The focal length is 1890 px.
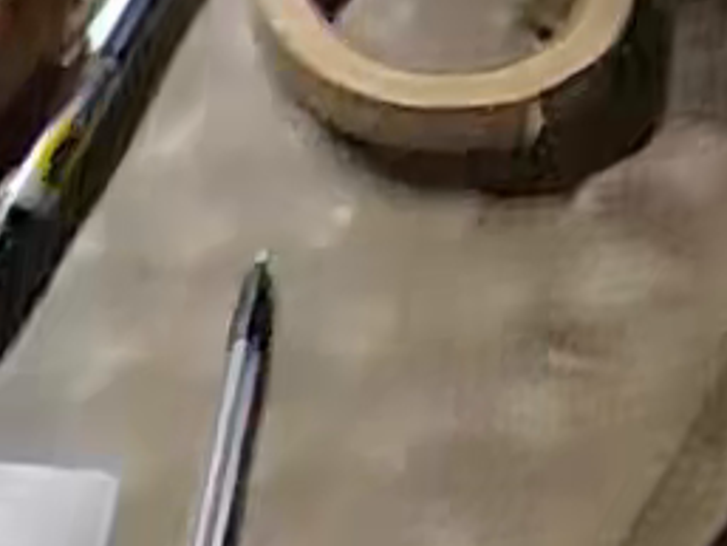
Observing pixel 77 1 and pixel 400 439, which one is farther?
pixel 77 1

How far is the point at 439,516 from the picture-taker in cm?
42.2

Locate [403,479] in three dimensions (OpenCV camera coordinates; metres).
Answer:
(0.008, 0.045, 0.426)

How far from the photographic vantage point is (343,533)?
1.367 ft

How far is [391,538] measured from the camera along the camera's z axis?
417 mm

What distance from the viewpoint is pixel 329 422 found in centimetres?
43.4

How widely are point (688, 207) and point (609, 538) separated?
96 mm

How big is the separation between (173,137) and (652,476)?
143 mm

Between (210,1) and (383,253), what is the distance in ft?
0.29

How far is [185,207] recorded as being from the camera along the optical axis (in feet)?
1.53

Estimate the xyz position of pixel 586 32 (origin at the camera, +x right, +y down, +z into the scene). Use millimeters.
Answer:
(58, -62, 494)

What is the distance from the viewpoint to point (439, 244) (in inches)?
18.40

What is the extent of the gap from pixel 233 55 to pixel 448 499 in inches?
5.50

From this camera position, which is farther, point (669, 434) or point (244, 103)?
point (244, 103)

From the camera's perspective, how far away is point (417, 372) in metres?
0.45

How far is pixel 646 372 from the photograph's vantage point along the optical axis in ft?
1.48

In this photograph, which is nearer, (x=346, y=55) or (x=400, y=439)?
(x=400, y=439)

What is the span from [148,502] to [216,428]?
0.02 m

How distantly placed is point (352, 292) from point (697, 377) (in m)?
0.08

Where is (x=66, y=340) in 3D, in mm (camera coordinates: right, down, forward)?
(-70, 16, 441)

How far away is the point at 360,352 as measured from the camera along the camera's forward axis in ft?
1.47
